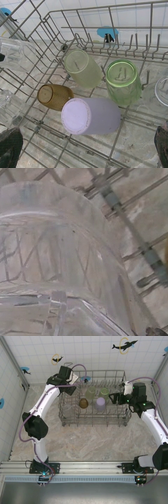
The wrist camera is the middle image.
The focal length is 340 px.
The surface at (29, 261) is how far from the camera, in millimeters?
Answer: 89
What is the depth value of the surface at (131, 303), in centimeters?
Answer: 9.7
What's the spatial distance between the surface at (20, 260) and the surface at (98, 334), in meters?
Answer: 0.028
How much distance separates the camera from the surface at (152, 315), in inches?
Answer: 12.3
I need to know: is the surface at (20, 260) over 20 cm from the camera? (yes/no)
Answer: no
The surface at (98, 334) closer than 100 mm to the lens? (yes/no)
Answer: yes
